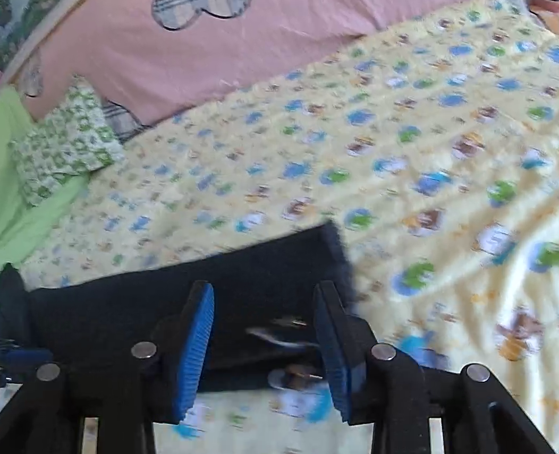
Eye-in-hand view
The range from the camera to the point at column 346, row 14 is 524 millimetres.
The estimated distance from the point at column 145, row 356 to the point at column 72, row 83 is 865 millimetres.
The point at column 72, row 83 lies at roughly 659 millimetres from the camera.
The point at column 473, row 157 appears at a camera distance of 241 millimetres.
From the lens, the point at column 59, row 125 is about 677 millimetres away.
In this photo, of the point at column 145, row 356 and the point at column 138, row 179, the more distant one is the point at column 138, row 179.
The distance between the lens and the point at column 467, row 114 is 281 millimetres.
